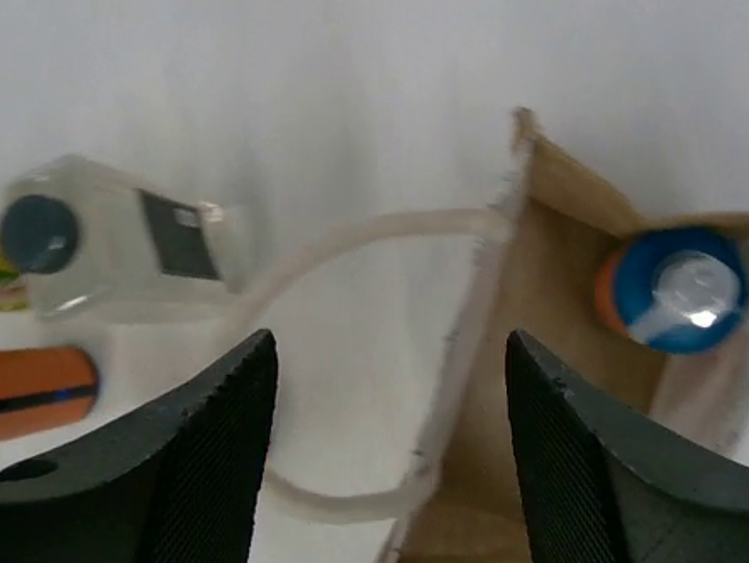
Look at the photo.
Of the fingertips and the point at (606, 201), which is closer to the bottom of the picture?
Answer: The fingertips
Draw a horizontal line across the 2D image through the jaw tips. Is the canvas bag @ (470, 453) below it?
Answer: Yes
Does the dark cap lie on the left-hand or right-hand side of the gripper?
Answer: Left
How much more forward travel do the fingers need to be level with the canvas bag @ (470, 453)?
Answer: 8.9 cm
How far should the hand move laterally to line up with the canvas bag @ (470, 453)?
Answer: Right: 4.5 cm
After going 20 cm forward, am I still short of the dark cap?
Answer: No
